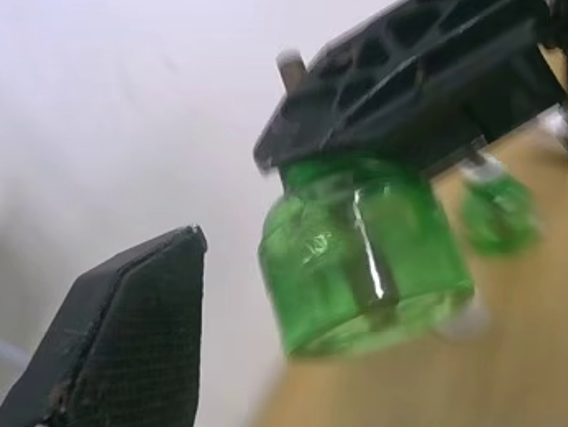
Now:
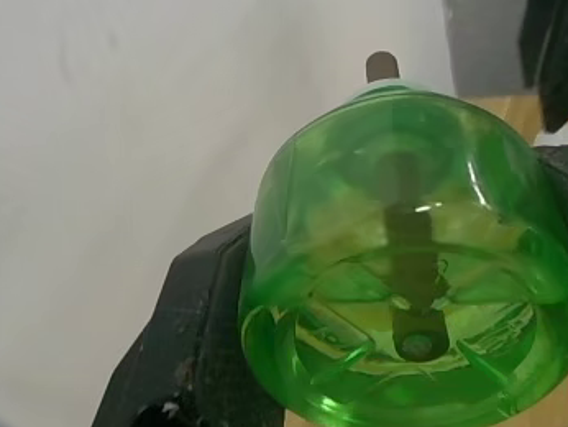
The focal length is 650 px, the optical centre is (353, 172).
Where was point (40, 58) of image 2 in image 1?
[102, 79]
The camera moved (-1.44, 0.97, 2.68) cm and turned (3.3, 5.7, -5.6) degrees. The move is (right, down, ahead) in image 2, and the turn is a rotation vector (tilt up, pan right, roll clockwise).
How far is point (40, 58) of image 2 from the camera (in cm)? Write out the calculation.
Same point in image 1: (102, 79)
Lens distortion: small
Corrected for the turn = (102, 79) rotated by (-3.3, -5.7, 5.6) degrees = (36, 86)
Disparity in y = 86 - 58 = 28 px
Pixels from centre = 86 - 172 = -86 px
Depth = (focal length · move down - pixels from centre · move ahead) / disparity = (650 · 0.97 - (-86) · 2.68) / 28 = (630.5 - (-230.48)) / 28 = 860.98 / 28 = 30.7 cm
